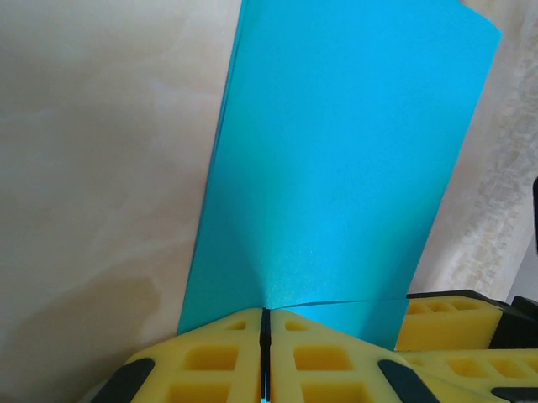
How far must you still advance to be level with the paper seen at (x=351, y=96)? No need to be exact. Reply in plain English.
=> For the fingertips to be even with the paper seen at (x=351, y=96), the arm must advance 0.02 m.
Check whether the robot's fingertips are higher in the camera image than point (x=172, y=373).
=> Yes.
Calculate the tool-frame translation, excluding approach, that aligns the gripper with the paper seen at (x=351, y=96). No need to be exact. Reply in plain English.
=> The alignment correction needed for the paper seen at (x=351, y=96) in the end effector's frame is 0.02 m right and 0.06 m up.
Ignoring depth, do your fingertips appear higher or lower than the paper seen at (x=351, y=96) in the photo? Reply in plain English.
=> In the photo, the fingertips appear lower than the paper seen at (x=351, y=96).
